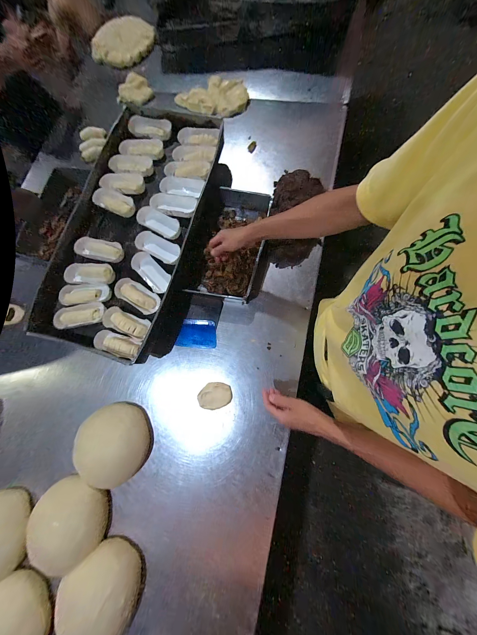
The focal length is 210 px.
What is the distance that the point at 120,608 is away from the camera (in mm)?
508

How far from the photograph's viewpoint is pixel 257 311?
67.0 cm

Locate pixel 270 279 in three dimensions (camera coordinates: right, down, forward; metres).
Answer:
(0.104, -0.123, 0.687)

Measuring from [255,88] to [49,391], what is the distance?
52.52 inches

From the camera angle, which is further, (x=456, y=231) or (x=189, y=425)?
(x=189, y=425)

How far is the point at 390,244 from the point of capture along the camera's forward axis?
0.873 feet

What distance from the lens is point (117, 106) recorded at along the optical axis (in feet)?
2.853

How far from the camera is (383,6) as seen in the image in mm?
292

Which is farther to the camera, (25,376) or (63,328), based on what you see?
(25,376)

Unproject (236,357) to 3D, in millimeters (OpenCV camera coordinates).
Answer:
(-6, 119, 639)

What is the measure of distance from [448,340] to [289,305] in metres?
0.492

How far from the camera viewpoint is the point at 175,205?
0.674m

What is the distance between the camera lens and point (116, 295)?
627 mm

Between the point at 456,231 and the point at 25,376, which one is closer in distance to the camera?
the point at 456,231

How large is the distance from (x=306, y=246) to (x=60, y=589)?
3.476ft

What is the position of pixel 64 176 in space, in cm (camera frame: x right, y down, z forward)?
(-61.9, -50.2, 75.2)

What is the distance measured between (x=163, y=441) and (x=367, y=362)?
57.8 centimetres

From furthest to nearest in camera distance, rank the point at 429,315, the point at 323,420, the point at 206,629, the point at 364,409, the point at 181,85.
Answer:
the point at 181,85, the point at 206,629, the point at 323,420, the point at 364,409, the point at 429,315

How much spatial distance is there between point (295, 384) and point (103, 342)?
548 millimetres

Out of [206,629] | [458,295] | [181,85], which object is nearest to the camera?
[458,295]

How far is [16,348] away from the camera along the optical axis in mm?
711

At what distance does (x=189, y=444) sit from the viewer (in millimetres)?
598

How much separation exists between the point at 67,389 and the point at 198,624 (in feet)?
2.427
